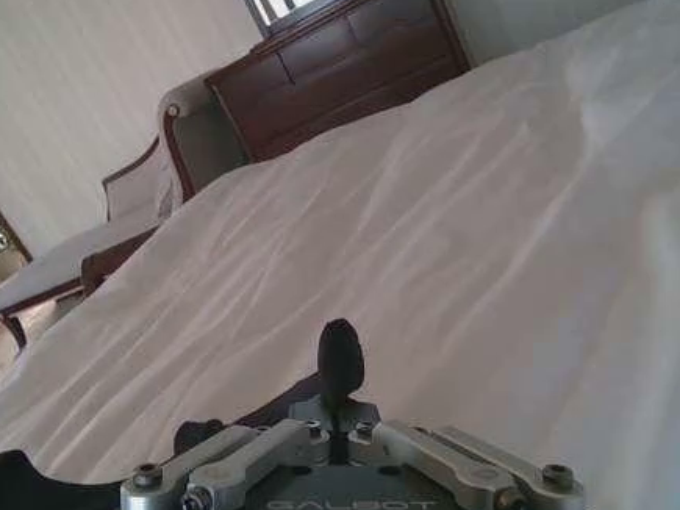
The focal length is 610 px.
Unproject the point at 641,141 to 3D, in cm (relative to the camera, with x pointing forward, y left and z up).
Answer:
(56.2, -26.7, 10.0)

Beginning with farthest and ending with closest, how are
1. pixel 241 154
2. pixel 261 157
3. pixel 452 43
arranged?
pixel 241 154 → pixel 261 157 → pixel 452 43

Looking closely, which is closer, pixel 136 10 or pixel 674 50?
pixel 674 50

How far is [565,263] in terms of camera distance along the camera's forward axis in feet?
1.50

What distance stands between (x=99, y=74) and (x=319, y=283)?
343.4 cm

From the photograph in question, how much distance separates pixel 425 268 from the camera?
1.822 feet

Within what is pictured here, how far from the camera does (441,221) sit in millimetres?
639

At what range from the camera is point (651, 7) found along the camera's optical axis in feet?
3.54

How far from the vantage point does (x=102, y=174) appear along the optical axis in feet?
12.72

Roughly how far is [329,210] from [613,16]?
71.8cm

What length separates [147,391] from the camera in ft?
1.92

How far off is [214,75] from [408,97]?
3.081 ft

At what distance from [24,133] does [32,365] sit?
3.58 m

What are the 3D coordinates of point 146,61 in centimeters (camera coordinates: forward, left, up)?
(348.7, 112.1, 111.3)

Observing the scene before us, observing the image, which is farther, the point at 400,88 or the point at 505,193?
the point at 400,88

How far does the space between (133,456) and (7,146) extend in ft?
13.45

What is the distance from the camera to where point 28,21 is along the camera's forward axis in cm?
350.6

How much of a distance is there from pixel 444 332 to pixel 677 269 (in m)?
0.15

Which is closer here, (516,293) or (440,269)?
(516,293)

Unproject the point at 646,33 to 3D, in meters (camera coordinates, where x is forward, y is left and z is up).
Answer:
(0.876, -0.421, 0.305)

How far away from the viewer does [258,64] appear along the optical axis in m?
2.90

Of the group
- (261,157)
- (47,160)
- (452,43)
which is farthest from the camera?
(47,160)

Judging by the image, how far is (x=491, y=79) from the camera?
1144 mm
